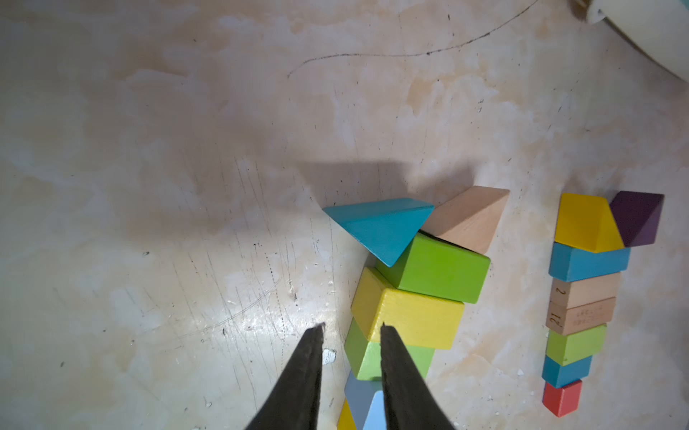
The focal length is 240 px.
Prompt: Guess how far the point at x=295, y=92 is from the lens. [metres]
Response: About 0.124 m.

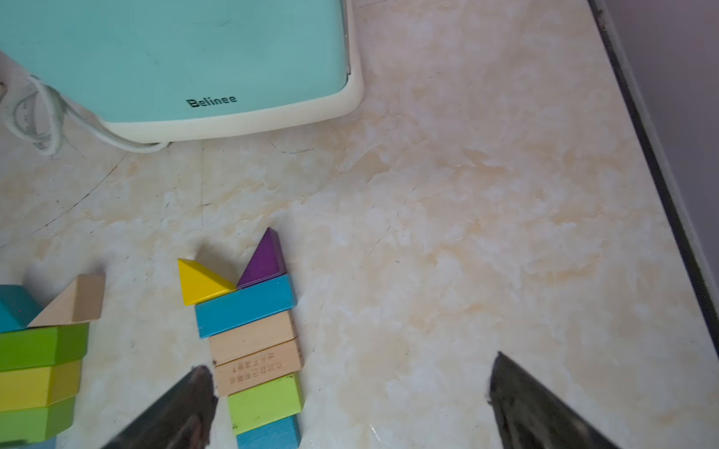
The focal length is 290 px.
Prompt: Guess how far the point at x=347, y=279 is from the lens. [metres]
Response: About 0.287 m.

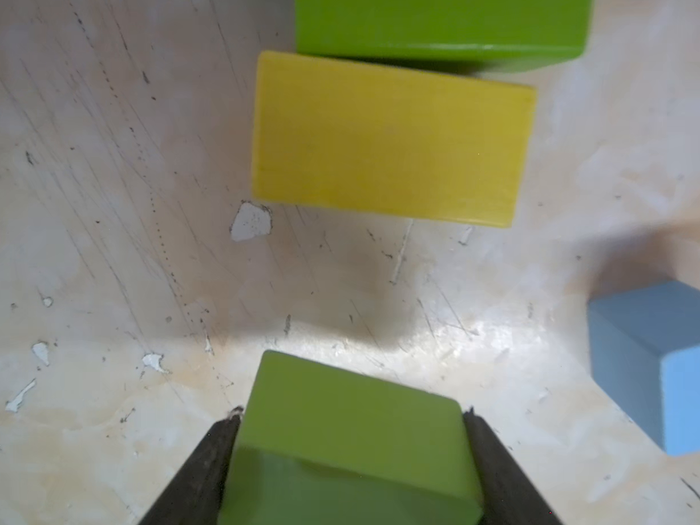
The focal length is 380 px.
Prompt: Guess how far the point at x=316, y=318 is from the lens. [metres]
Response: About 0.124 m.

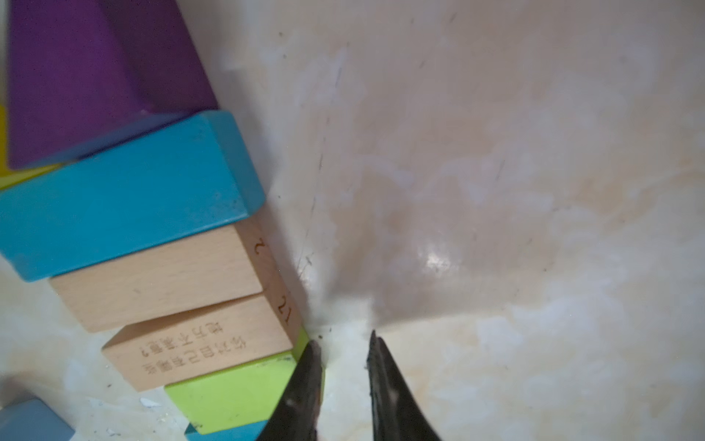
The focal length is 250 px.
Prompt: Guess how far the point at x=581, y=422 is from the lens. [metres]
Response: About 0.118 m.

